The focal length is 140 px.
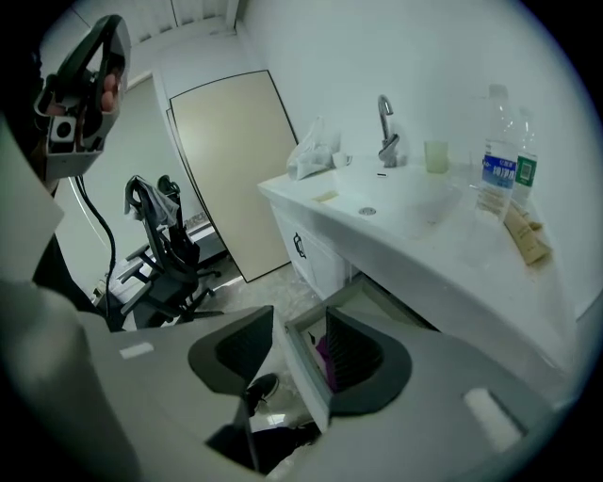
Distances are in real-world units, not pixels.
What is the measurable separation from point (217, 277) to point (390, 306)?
1.66m

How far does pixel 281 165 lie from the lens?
1095 mm

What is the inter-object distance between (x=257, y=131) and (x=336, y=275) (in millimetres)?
1195

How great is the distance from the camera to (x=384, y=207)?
474mm

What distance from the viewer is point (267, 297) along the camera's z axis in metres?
1.10

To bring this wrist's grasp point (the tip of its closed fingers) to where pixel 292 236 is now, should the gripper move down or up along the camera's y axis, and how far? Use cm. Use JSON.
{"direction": "up", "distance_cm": 6.3}

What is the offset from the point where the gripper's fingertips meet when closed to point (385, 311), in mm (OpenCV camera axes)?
(221, 124, 188)

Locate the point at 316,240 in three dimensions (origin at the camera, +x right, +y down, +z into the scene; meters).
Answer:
(0.056, 0.006, 0.444)

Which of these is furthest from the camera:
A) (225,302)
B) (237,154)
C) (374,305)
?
(225,302)

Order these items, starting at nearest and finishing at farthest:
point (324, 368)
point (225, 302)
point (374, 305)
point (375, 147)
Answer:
point (324, 368) → point (374, 305) → point (375, 147) → point (225, 302)

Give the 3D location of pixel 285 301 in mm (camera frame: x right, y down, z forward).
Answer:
(-100, 477, 1021)

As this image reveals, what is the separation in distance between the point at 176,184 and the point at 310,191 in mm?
1269

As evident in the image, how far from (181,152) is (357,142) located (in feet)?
4.92

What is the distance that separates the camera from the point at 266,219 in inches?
46.18

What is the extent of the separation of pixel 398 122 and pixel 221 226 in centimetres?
126.0

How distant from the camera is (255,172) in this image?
1047 millimetres

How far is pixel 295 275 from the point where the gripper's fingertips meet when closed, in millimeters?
1138

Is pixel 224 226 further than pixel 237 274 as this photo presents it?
No

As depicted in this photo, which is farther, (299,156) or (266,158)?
(266,158)

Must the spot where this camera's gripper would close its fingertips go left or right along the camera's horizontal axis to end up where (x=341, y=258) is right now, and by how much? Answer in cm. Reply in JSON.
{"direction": "right", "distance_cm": 11.5}

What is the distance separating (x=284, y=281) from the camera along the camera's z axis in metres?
1.18

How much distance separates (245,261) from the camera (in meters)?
1.21

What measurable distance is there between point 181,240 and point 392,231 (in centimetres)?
158.2

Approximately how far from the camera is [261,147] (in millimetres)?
1004

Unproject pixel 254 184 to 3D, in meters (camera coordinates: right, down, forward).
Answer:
(-0.345, -0.437, 1.068)

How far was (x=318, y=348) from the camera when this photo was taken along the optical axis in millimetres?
285

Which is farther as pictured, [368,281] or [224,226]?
[224,226]
